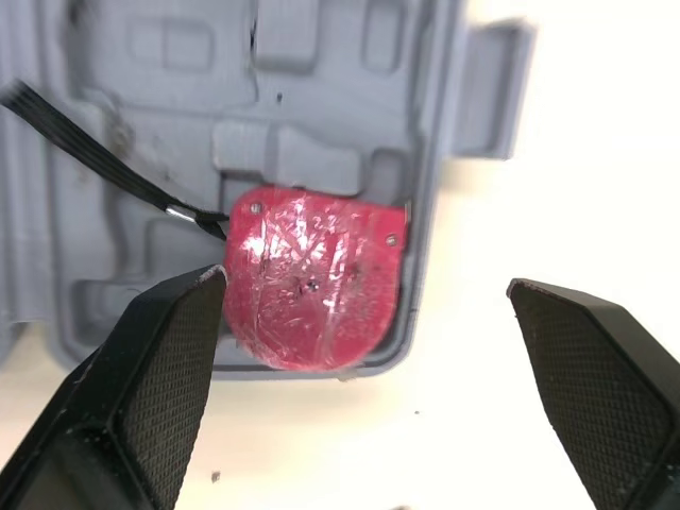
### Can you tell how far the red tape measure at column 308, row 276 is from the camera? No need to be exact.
13 cm.

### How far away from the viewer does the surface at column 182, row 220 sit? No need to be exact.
14 cm.

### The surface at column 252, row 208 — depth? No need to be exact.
13 cm.

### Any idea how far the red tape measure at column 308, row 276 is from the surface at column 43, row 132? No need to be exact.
8 cm.

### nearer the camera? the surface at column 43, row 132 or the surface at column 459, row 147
The surface at column 43, row 132.

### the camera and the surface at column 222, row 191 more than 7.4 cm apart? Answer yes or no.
Yes.

